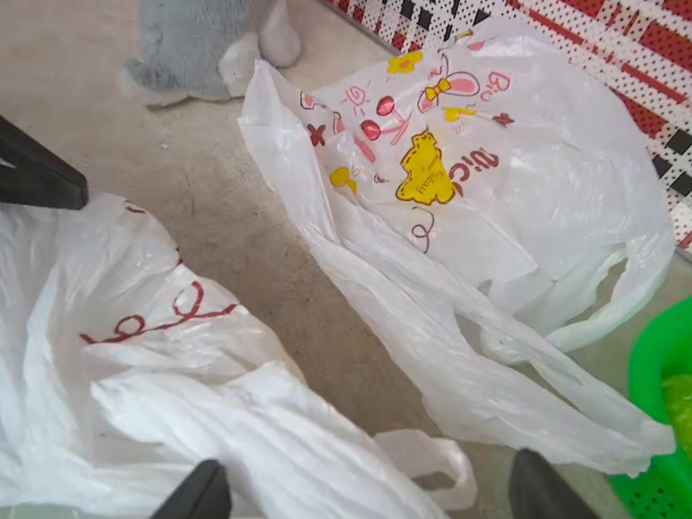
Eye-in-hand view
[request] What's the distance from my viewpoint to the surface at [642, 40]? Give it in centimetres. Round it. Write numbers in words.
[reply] forty centimetres
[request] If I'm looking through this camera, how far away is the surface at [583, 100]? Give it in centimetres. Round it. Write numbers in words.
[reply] thirty-five centimetres
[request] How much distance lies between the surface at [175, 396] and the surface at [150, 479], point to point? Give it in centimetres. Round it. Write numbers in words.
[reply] two centimetres
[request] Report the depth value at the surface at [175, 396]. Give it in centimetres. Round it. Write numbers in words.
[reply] eleven centimetres
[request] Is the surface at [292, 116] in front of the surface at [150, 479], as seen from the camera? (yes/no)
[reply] no
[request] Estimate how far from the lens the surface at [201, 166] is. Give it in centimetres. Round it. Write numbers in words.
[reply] forty centimetres
